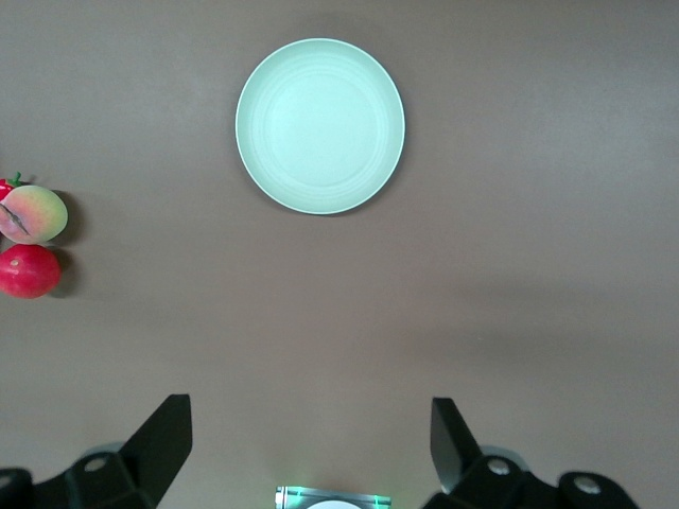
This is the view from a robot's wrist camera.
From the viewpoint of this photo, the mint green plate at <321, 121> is 22.1 inches away.
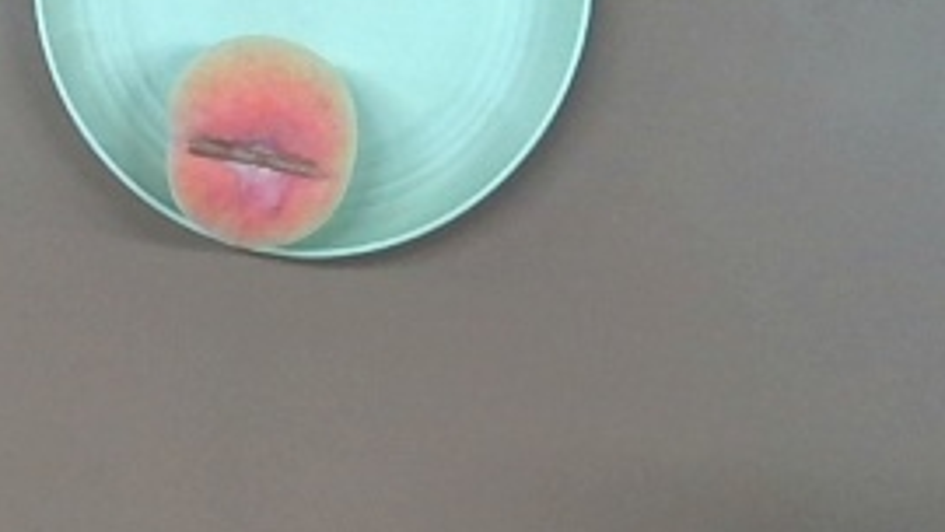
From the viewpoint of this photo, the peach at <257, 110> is 20.3 inches away.
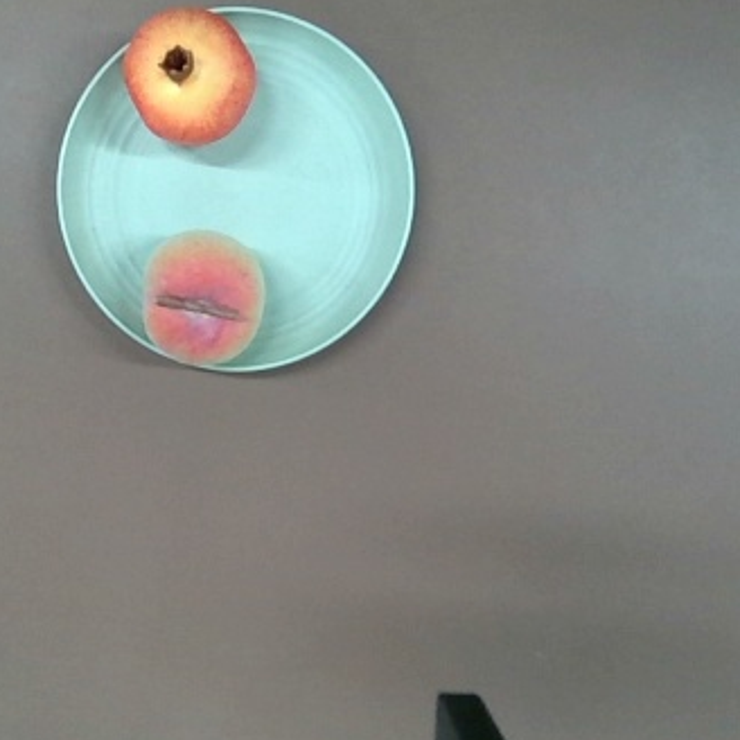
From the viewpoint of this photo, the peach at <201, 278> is 20.4 inches away.
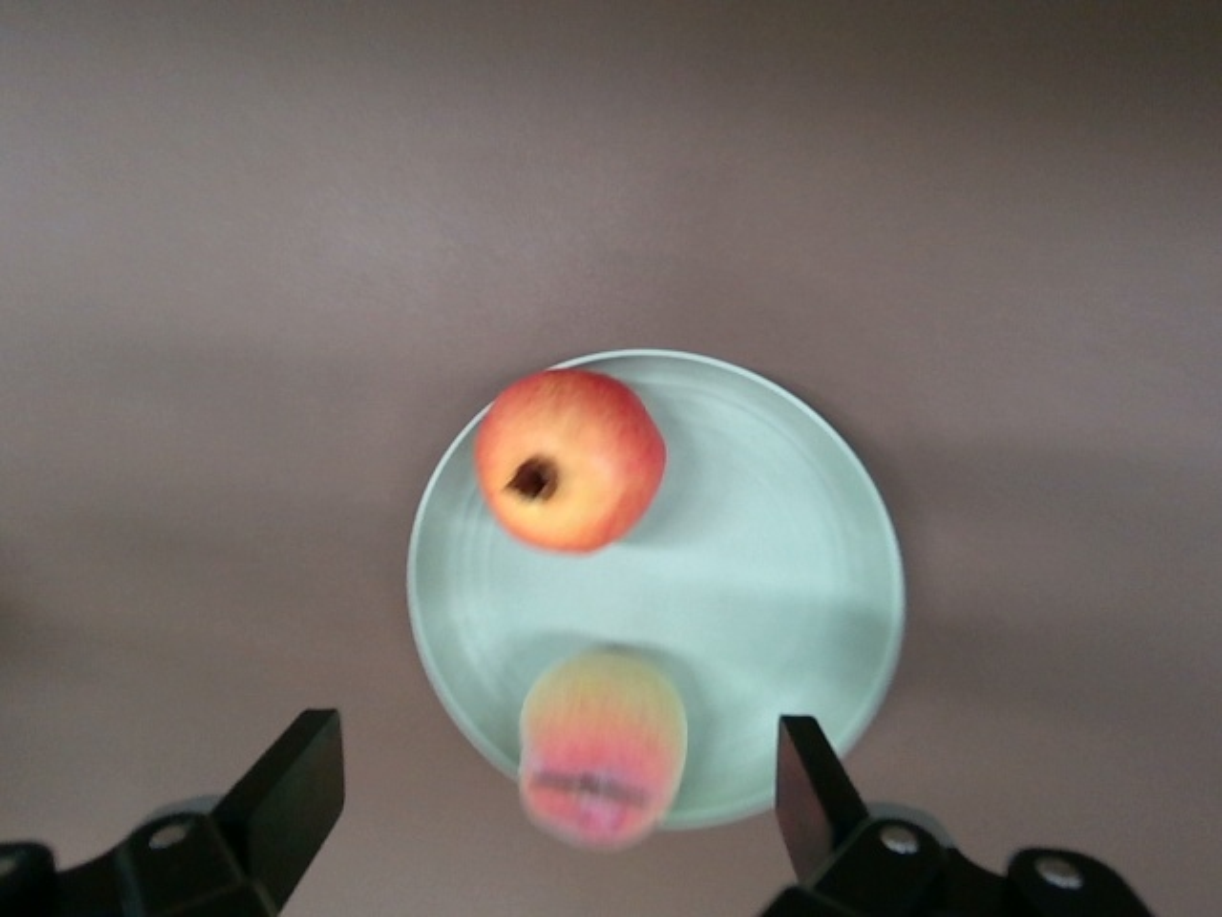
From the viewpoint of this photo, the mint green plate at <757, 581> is 13.8 inches away.
